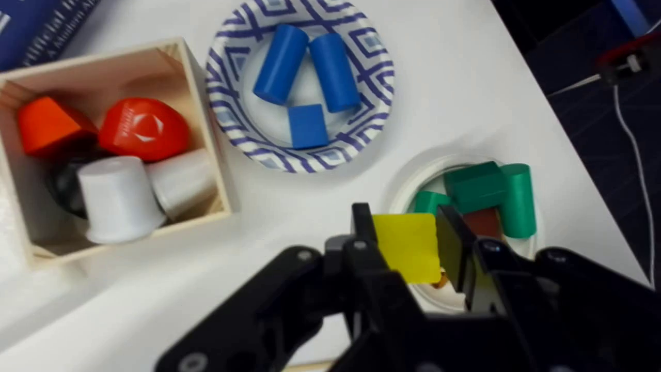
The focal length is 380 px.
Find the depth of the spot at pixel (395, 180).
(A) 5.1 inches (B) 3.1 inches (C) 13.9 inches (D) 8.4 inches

C

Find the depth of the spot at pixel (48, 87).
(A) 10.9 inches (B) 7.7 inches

A

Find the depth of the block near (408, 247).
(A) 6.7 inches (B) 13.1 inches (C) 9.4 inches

A

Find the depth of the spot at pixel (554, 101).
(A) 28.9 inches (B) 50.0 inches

B

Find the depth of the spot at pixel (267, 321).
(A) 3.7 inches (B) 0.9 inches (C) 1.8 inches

A

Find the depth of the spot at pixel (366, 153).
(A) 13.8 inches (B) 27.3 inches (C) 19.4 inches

A

